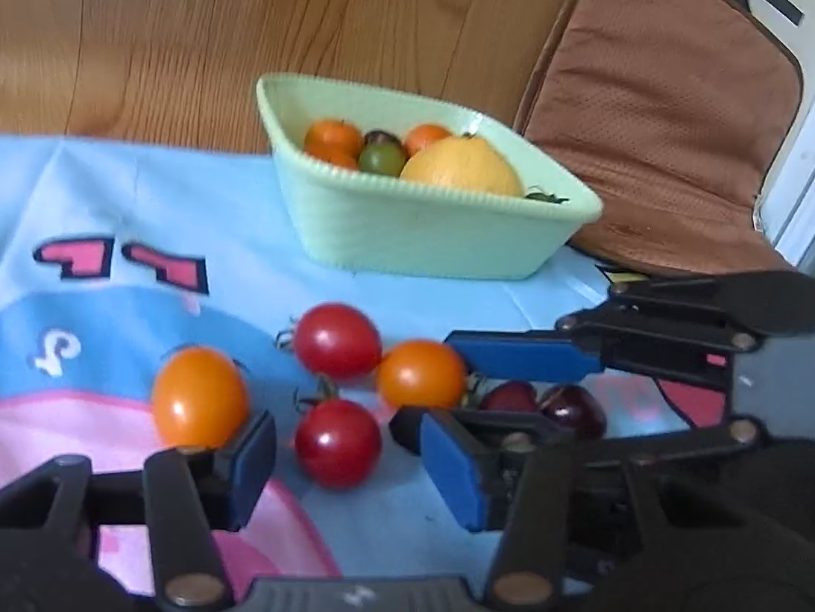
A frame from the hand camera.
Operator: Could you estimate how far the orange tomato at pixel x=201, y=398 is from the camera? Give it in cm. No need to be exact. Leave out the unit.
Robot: 14
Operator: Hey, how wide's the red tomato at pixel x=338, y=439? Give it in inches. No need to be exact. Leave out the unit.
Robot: 1
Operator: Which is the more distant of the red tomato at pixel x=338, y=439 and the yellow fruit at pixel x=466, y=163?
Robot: yellow fruit
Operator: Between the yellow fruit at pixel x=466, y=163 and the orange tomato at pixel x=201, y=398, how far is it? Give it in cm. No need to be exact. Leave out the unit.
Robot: 17
